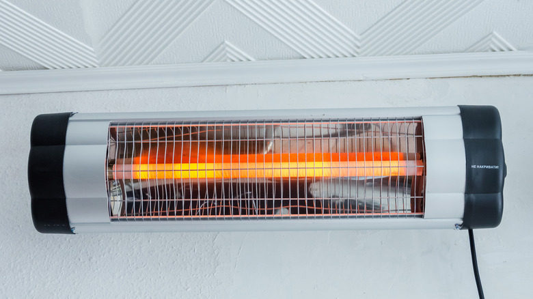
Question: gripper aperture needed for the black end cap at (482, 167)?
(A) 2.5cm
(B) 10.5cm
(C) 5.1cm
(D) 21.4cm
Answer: (C)

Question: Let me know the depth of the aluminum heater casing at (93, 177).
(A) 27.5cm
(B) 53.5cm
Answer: (B)

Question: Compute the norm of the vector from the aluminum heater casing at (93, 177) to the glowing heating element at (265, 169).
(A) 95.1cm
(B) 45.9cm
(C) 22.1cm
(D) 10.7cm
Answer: (C)

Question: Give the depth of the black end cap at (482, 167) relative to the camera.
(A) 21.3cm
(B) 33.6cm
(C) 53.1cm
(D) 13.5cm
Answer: (C)

